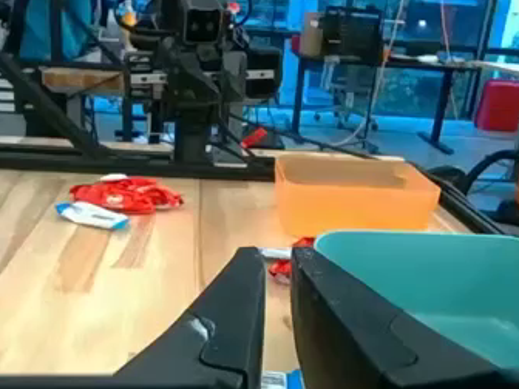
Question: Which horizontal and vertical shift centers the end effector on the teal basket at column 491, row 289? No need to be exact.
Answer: 21 centimeters to the right and 18 centimeters down in the gripper's frame.

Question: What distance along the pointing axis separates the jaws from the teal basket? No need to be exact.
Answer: Close to 28 centimeters.

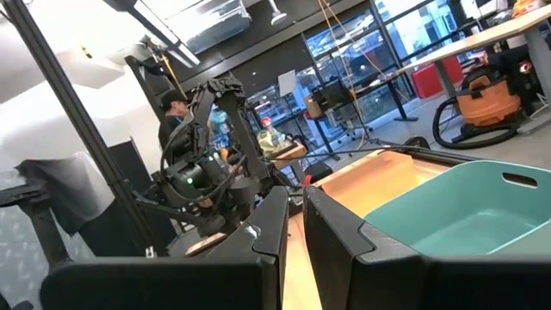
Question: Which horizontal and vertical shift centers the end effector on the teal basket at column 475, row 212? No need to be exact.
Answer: 28 centimeters to the right and 17 centimeters down in the gripper's frame.

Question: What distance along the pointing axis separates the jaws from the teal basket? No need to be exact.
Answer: Close to 25 centimeters.

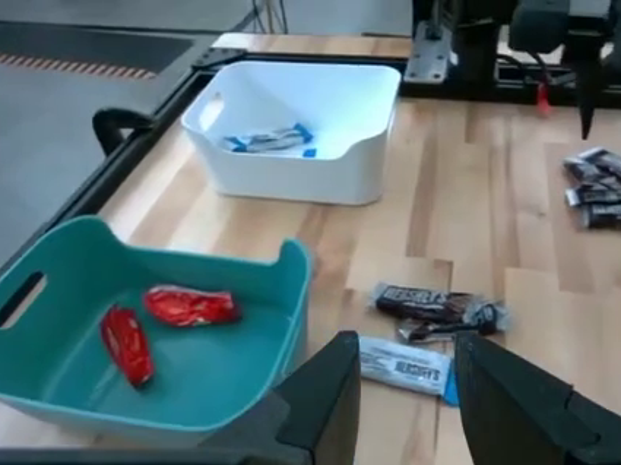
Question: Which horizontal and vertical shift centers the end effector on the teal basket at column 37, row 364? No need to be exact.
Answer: 24 centimeters to the left and 12 centimeters down in the gripper's frame.

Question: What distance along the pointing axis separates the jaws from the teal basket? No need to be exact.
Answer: Close to 19 centimeters.

